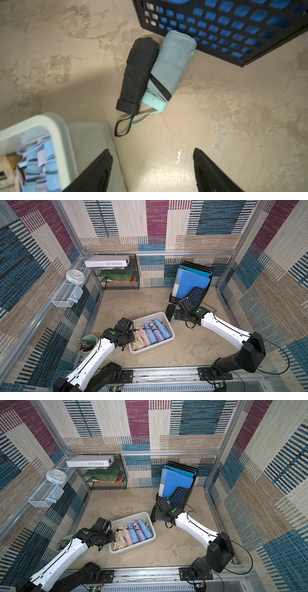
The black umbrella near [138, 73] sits 23.1 cm from the camera.
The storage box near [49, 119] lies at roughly 12.7 cm from the camera.
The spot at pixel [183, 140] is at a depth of 23.7 cm.
